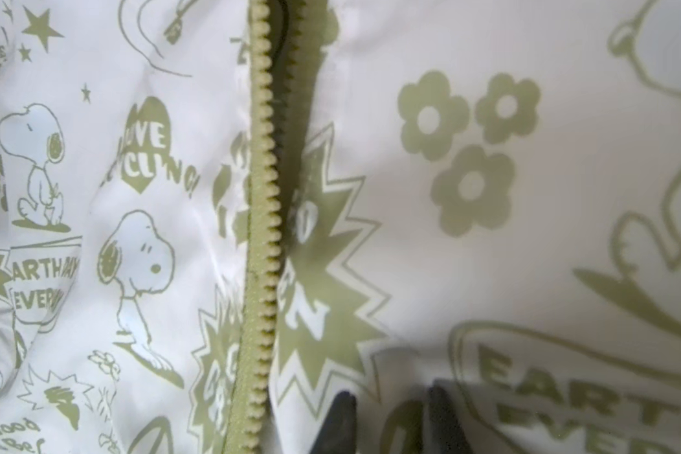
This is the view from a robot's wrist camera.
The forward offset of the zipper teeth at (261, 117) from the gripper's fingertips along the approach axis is 3 centimeters.
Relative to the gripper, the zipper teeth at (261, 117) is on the left.
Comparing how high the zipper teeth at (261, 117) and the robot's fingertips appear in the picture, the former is higher.
